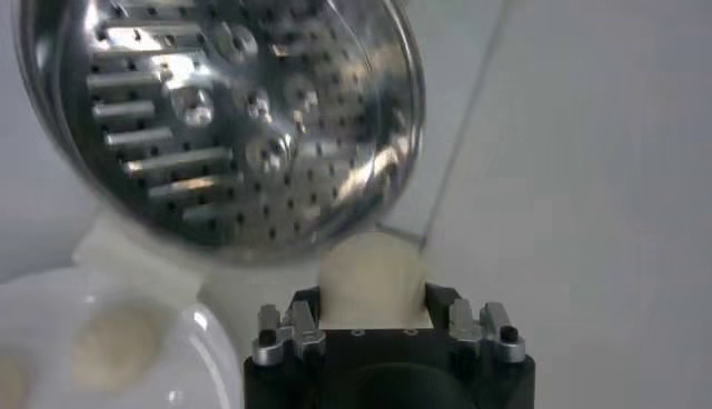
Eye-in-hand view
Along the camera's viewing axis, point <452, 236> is 0.579 meters out.
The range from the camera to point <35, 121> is 0.378 meters.
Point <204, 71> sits 0.321 meters from the camera.
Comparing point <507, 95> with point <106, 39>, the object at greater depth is point <507, 95>.
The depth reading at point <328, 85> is 0.379 meters.
